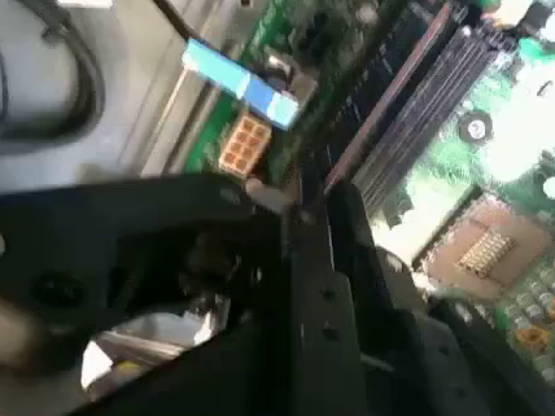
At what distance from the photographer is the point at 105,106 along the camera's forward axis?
0.18m

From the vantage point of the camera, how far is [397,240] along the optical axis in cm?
19.5

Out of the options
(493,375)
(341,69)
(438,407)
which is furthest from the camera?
(341,69)

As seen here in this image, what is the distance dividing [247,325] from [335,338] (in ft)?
0.05

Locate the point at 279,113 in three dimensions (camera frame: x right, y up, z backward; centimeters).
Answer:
(0.1, 2.7, -14.6)

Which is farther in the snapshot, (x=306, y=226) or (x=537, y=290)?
(x=537, y=290)

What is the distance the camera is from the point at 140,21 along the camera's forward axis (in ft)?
0.55

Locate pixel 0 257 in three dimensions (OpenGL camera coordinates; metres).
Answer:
(-0.037, -0.007, -0.069)

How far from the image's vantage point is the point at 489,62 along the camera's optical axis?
0.501 ft

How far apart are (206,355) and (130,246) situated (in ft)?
0.08

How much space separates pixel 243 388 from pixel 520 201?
0.491 feet

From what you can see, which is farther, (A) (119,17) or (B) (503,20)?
(A) (119,17)

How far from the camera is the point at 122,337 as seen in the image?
231 millimetres

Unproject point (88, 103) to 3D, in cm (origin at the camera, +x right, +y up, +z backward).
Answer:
(-6.4, 3.6, -17.6)

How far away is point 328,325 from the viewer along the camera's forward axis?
0.267 ft

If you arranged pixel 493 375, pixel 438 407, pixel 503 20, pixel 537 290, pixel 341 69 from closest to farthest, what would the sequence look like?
pixel 438 407 < pixel 493 375 < pixel 503 20 < pixel 341 69 < pixel 537 290

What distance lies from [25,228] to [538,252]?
18.5 cm

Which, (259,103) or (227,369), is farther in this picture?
(259,103)

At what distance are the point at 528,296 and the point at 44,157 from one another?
0.652ft

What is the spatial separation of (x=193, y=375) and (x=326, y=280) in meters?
0.03

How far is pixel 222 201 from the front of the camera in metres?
0.11

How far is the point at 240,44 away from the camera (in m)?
0.17

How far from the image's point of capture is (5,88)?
0.517 ft
